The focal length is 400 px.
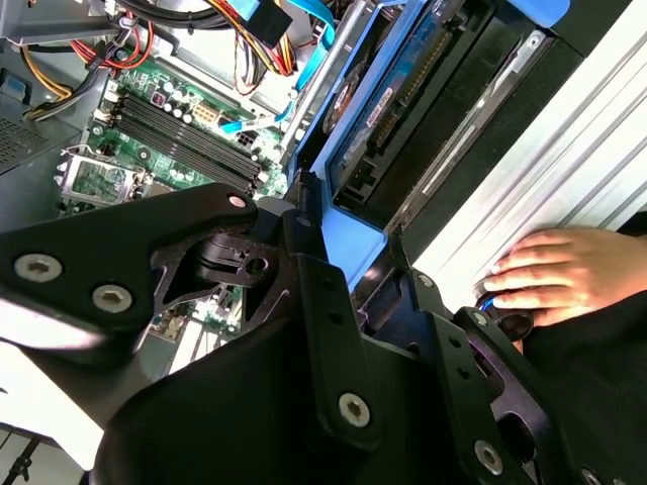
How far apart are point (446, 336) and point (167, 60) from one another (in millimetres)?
341

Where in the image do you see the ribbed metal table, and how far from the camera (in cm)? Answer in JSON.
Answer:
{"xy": [566, 152], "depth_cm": 39.3}

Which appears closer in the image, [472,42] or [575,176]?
[472,42]

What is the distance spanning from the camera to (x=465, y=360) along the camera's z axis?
90 mm

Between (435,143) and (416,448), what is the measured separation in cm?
10.3

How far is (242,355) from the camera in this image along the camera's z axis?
0.072 m

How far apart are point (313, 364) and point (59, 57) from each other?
392mm

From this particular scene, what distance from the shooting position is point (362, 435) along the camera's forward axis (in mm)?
61

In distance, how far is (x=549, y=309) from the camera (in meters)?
0.450

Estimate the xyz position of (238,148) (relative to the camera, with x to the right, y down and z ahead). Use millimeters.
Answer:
(-77, -85, 366)

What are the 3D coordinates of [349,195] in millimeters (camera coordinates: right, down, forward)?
(10, -16, 146)

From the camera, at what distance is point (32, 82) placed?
1.141ft

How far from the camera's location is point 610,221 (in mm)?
430

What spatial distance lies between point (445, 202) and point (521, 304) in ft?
0.849

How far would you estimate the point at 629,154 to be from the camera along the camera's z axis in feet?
1.291

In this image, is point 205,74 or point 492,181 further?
point 492,181

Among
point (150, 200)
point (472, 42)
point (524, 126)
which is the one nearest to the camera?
point (150, 200)

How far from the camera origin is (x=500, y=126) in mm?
206
